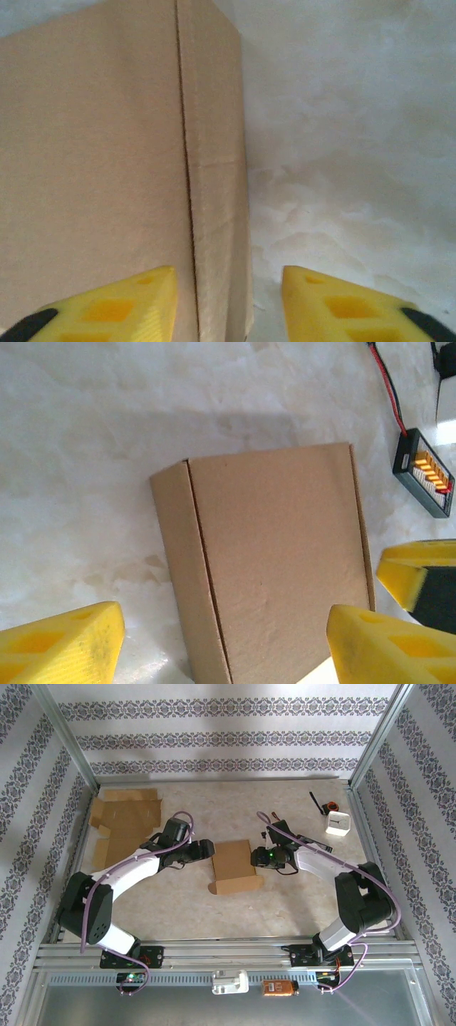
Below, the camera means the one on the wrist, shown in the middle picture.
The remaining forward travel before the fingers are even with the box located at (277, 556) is 8 cm.
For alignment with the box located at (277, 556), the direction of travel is right.
